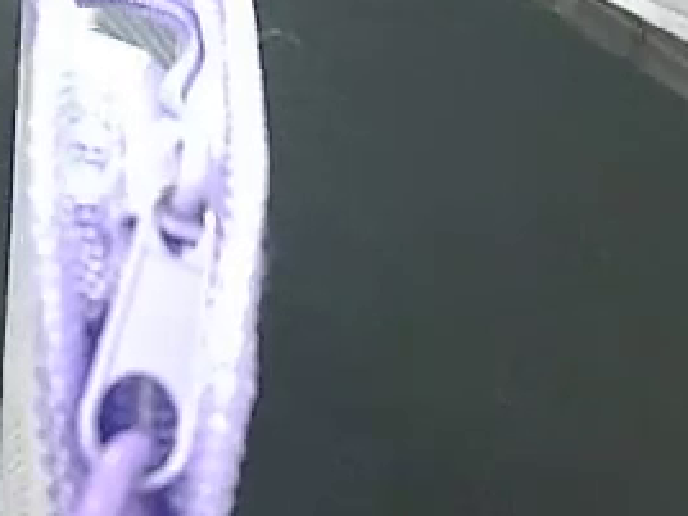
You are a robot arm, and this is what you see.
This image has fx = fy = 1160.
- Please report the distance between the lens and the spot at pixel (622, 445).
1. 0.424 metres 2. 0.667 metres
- 1
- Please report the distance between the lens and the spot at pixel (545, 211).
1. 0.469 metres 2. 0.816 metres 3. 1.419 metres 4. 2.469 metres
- 1
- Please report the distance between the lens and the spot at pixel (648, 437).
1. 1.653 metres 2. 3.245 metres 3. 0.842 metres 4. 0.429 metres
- 4
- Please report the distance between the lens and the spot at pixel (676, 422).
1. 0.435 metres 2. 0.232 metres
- 1
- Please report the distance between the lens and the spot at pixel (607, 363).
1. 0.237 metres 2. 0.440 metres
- 2
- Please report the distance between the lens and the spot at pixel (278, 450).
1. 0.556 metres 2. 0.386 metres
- 2
